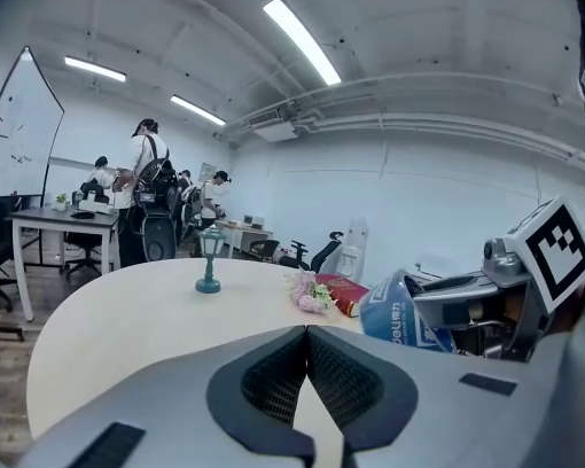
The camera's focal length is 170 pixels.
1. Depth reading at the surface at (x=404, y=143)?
8.1 feet
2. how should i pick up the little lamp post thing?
grip it gently around its thin post and keep it upright as you lift.
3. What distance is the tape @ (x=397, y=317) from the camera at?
0.4 feet
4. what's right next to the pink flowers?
a red item
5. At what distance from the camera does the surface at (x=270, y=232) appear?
12.9 feet
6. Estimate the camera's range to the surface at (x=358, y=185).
9.6 feet
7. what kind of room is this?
it's a workspace or lab with white walls, desks, office chairs and a whiteboard.
